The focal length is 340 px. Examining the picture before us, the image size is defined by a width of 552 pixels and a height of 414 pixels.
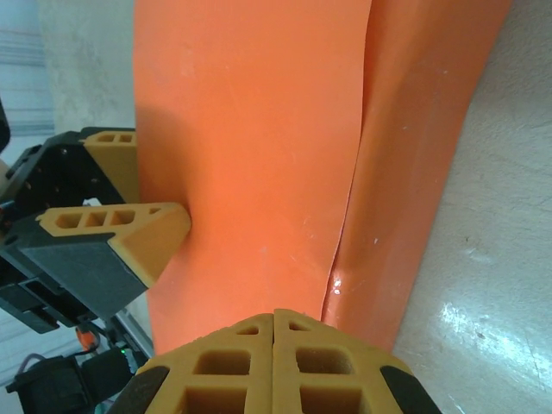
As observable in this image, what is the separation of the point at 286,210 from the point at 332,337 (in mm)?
52

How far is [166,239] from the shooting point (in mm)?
164

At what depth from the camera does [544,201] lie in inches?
4.82

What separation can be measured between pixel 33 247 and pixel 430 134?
0.160 meters

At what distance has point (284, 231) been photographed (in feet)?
0.399

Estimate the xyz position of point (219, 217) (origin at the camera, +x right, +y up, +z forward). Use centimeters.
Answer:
(-2.4, -0.6, 15.1)

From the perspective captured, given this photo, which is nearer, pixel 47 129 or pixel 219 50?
pixel 219 50

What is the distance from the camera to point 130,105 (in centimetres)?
34.9

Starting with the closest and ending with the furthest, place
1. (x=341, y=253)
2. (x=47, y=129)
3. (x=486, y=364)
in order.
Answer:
(x=341, y=253) → (x=486, y=364) → (x=47, y=129)

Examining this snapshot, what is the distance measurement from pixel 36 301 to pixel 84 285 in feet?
0.104

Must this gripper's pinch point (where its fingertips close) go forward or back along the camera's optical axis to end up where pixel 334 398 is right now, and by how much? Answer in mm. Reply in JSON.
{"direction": "back", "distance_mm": 34}

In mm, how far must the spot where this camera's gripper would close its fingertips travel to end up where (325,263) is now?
27

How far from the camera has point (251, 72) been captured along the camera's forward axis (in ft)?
0.382

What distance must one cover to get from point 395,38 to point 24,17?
66.2cm

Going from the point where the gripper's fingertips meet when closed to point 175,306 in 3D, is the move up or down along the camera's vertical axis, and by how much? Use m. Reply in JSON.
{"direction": "down", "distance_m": 0.028}

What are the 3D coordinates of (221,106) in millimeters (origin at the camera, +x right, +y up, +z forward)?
(-21, 38, 133)

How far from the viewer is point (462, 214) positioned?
14.3 cm

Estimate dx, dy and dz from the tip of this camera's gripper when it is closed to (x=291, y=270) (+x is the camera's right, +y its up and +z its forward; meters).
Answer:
(0.006, 0.010, 0.029)

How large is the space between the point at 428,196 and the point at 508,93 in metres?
0.046

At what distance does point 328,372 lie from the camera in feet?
0.242

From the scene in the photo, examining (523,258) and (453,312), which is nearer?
(523,258)

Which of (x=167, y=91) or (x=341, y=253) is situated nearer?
(x=341, y=253)

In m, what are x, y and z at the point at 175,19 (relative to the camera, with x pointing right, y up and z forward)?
(-0.042, 0.079, 0.144)

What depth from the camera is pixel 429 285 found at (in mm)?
160

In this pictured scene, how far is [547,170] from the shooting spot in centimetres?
12.0

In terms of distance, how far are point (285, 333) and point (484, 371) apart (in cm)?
12.5

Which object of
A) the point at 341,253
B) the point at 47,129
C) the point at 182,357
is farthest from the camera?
the point at 47,129
